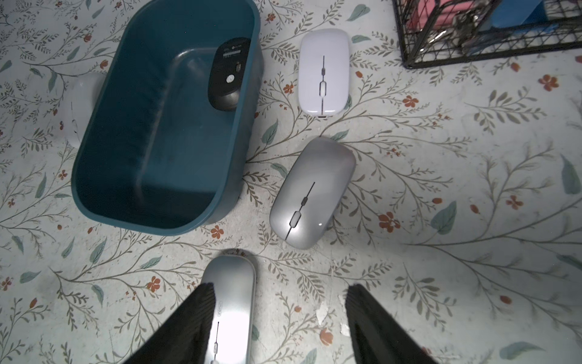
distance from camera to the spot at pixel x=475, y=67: 22 centimeters
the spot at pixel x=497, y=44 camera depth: 22 centimeters
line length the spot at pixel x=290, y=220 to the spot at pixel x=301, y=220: 1 centimeter
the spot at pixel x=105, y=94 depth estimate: 22 centimeters
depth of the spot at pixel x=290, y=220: 20 centimeters
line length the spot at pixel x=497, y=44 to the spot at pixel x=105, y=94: 43 centimeters
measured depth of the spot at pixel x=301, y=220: 19 centimeters
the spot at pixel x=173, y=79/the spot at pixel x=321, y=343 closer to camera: the spot at pixel x=321, y=343
